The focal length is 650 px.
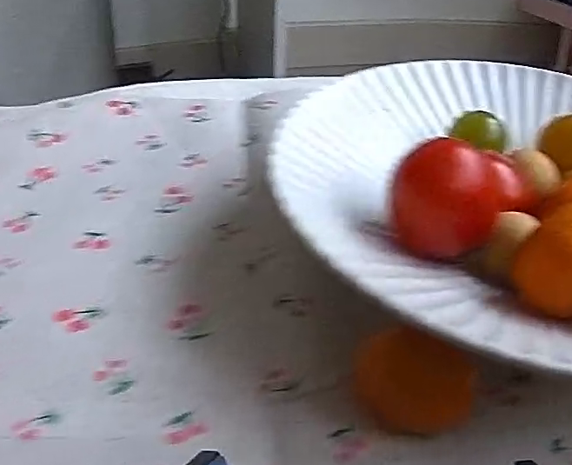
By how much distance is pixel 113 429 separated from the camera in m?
0.19

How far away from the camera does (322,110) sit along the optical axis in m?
0.27

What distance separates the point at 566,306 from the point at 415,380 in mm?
53

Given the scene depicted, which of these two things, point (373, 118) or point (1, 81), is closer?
point (373, 118)

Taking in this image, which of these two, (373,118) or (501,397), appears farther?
(373,118)

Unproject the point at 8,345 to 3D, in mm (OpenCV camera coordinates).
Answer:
(-100, 37, 215)

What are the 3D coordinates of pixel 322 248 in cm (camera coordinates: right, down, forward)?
(1.0, 0.4, 18.4)

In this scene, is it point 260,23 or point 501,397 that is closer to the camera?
point 501,397

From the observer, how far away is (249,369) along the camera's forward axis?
0.674ft

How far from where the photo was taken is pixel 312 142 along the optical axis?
24.6 centimetres

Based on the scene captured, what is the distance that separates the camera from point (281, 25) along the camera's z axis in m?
0.86

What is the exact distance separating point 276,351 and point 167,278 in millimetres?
57

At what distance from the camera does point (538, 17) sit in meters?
1.37

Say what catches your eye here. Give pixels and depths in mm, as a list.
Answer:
- white ribbed plate [335,142]: 256 mm

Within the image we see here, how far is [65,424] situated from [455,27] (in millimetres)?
1343

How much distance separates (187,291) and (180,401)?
0.05 meters

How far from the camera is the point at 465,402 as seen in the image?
176mm

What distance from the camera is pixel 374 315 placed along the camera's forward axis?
0.23 metres
